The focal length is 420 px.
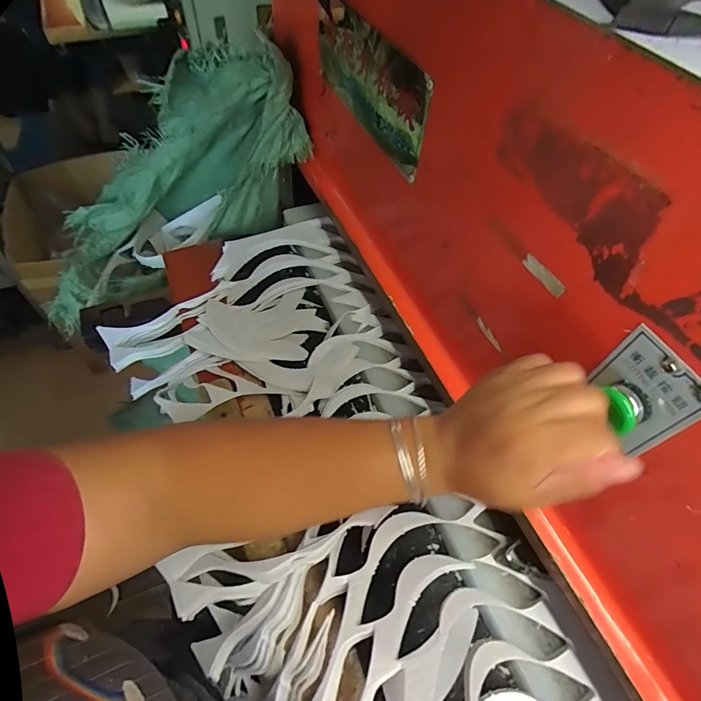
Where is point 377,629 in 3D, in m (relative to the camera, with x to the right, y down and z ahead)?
(0.024, 0.246, 0.368)

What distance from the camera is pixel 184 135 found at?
2.244 ft

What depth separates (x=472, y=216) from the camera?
655 mm

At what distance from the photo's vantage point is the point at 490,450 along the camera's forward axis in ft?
0.82

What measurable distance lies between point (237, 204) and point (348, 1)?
348mm

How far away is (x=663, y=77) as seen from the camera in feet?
0.69

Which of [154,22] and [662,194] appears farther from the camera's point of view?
[154,22]

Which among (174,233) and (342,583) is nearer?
(342,583)

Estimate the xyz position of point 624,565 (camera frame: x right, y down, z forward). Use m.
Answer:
(0.300, 0.235, 0.457)

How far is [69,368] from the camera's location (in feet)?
5.01

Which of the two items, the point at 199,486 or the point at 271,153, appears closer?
the point at 199,486

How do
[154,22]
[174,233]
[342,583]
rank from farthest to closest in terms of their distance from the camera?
[154,22] > [174,233] > [342,583]

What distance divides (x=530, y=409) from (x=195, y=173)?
761 mm

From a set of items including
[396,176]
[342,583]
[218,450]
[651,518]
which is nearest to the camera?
[218,450]

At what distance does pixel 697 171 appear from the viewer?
0.21 meters

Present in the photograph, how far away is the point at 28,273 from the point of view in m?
1.12

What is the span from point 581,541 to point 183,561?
17.12 inches

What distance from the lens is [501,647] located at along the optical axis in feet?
1.26

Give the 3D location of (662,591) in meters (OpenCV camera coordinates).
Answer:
(0.325, 0.251, 0.435)

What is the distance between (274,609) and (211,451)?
0.668 ft

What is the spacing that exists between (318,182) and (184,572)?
60.8 centimetres

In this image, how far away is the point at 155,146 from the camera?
69.3cm

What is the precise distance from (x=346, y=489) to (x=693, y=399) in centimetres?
21.6
